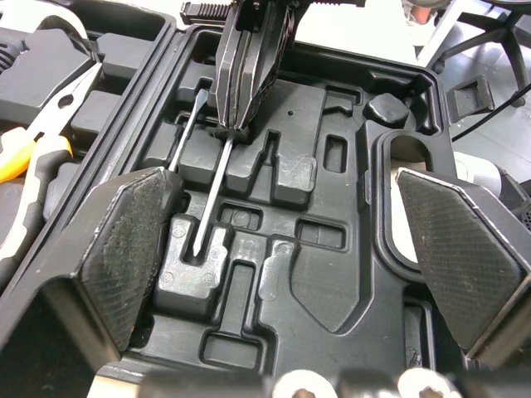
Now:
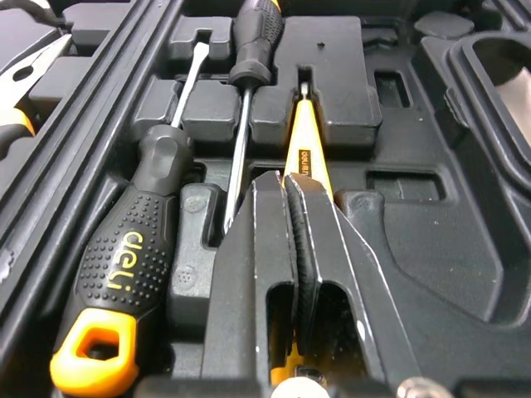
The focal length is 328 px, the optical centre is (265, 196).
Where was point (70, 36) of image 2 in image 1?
[101, 64]
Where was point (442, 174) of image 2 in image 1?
[347, 230]
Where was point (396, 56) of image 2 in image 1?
[347, 126]
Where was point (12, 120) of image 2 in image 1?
[59, 147]
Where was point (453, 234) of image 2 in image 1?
[337, 274]
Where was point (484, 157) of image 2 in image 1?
[370, 227]
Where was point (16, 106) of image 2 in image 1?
[61, 133]
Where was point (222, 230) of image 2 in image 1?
[192, 250]
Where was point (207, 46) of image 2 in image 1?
[207, 93]
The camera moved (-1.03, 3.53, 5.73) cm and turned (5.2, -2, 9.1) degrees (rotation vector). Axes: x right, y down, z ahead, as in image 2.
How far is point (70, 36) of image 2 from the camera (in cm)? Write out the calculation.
Same point in image 1: (101, 64)
Lens distortion: small
Corrected for the turn = (101, 64) rotated by (-5.2, 2, -9.1) degrees = (104, 124)
Shift in y = 124 − 36 = 88 px
Pixels from centre = 124 − 196 = -72 px
Depth = (focal length × move down − pixels from centre × move ahead) / shift = (328 × 3.53 − (-72) × 5.73) / 88 = (1157.84 − (-412.56)) / 88 = 1570.4 / 88 = 17.8 cm
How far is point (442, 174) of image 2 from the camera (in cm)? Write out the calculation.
Same point in image 1: (347, 230)
Lens distortion: small
Corrected for the turn = (347, 230) rotated by (-5.2, 2, -9.1) degrees = (367, 246)
Shift in x = 367 − 442 = -75 px
Pixels from centre = 367 − 265 = 102 px
Depth = (focal length × move right − pixels from centre × move ahead) / shift = (328 × (-1.03) − 102 × 5.73) / (-75) = (-337.84 − 584.46) / (-75) = -922.3 / (-75) = 12.3 cm
